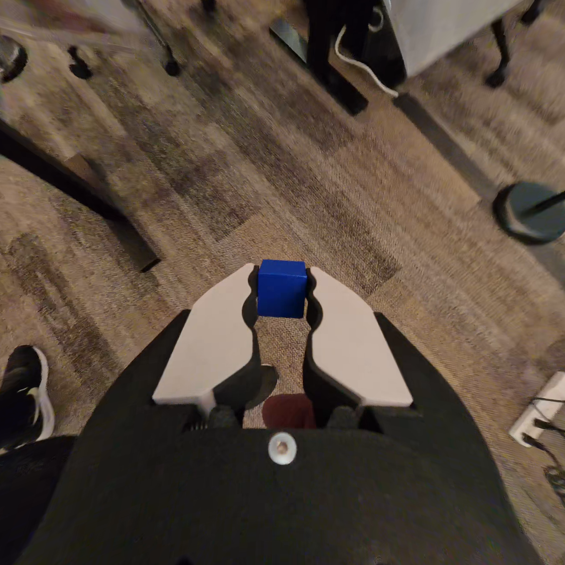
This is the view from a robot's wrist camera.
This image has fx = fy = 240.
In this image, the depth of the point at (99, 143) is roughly 97 cm.
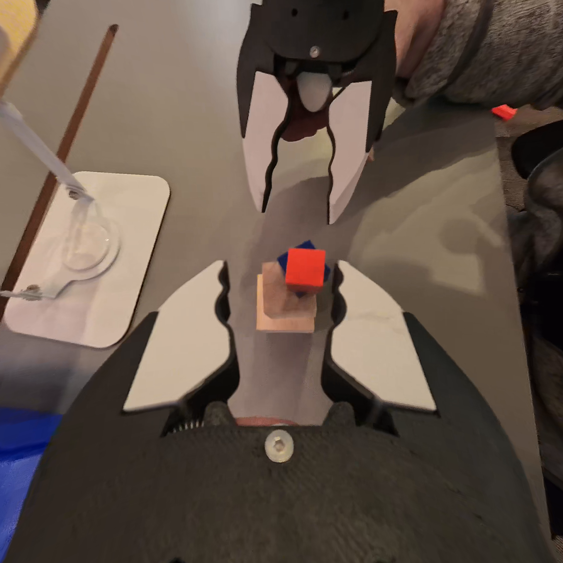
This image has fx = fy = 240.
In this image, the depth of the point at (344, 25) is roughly 14 cm.
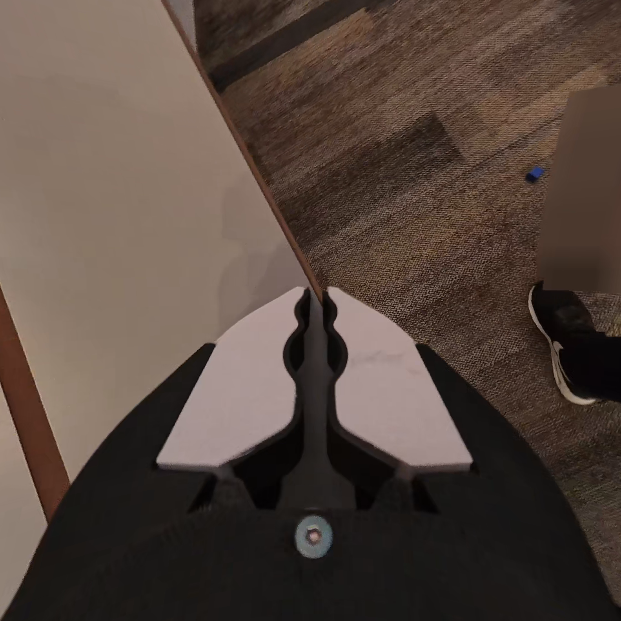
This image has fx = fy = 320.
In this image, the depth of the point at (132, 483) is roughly 6 cm.
